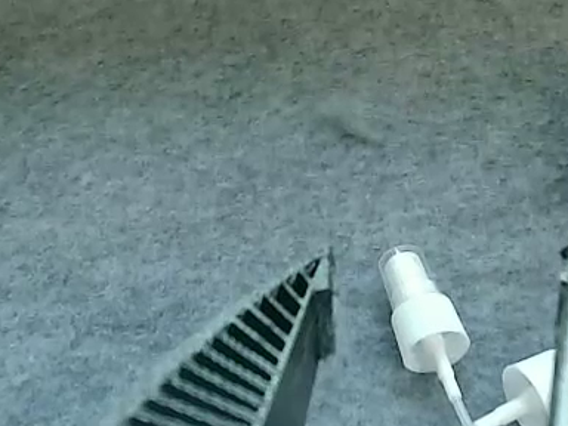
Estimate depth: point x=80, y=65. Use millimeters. 397 millimeters
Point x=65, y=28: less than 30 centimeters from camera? no
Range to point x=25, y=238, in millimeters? 309 millimeters
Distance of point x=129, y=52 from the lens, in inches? 15.6 inches
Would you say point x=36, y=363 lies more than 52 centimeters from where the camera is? no
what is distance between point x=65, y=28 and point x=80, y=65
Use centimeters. 4.6 centimeters
